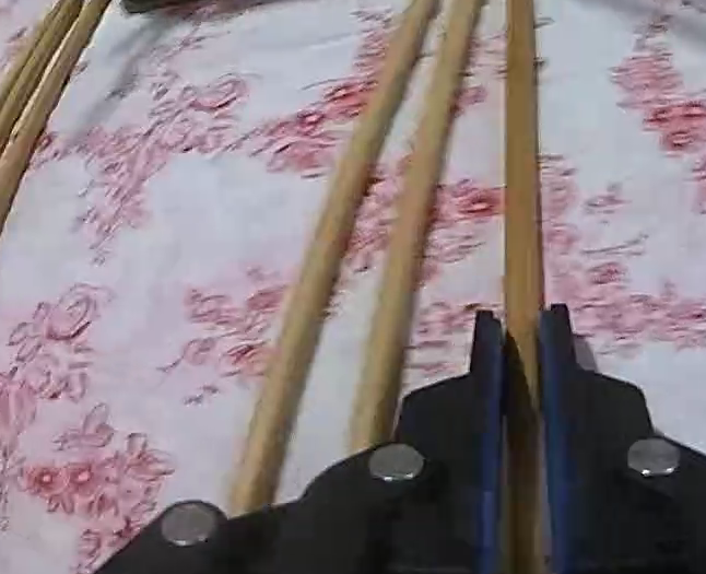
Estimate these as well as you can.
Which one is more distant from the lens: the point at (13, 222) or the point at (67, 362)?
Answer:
the point at (13, 222)
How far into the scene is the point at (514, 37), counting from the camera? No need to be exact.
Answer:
17 cm
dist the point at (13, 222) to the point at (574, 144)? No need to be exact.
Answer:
18 cm
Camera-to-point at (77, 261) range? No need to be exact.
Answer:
18 cm
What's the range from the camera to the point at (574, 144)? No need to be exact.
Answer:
15 cm
